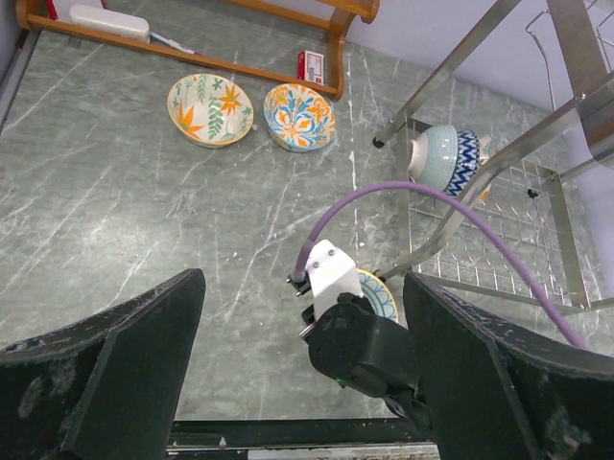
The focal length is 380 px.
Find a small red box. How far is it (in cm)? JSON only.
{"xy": [310, 61], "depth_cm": 67.5}
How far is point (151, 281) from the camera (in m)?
0.476
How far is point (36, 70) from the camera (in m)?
0.518
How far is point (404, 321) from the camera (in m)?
0.583
